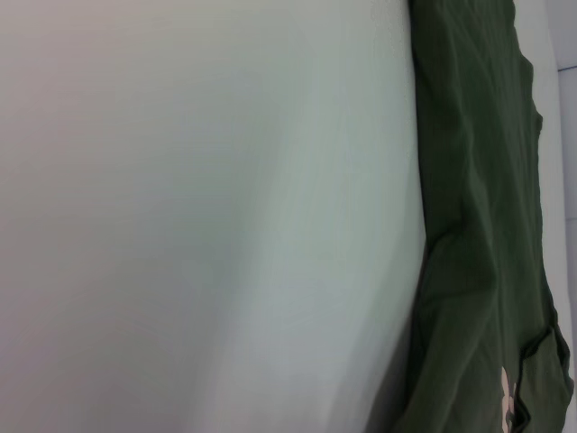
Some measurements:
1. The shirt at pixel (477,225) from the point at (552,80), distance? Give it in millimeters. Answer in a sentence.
The distance of the shirt at pixel (477,225) from the point at (552,80) is about 962 mm.
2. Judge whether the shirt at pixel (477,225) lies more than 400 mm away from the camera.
no
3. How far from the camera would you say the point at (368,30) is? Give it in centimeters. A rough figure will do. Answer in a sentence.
The camera sees the point at (368,30) at a depth of 24 cm.
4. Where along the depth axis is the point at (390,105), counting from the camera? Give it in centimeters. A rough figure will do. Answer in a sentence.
The camera is separated from the point at (390,105) by 26 cm.
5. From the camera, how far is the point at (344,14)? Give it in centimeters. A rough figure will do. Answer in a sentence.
From the lens, the point at (344,14) is about 22 cm away.
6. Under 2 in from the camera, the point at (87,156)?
no
